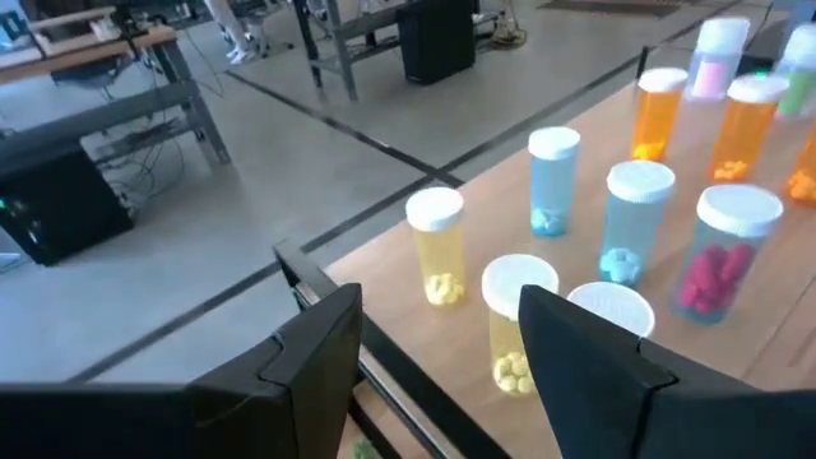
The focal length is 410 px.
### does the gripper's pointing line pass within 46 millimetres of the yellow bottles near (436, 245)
yes

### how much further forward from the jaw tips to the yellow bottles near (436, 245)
89 millimetres

